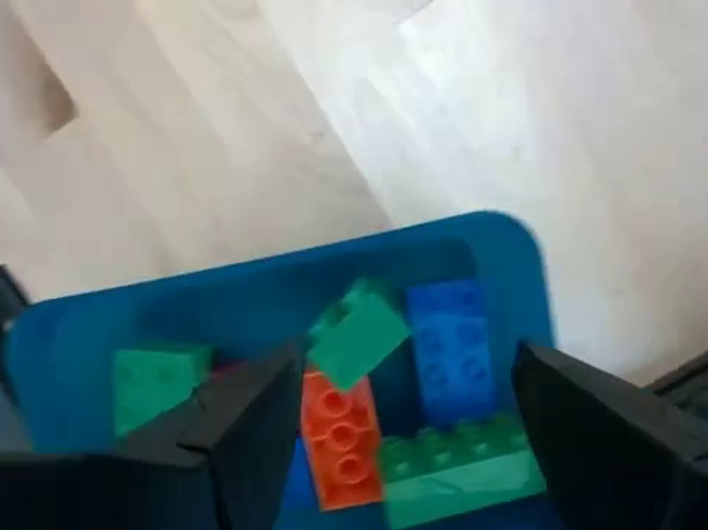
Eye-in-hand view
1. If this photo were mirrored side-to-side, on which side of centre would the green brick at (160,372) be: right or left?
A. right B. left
A. right
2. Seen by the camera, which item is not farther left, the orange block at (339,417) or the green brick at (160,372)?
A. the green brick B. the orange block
B. the orange block
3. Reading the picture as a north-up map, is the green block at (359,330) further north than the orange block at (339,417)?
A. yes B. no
A. yes
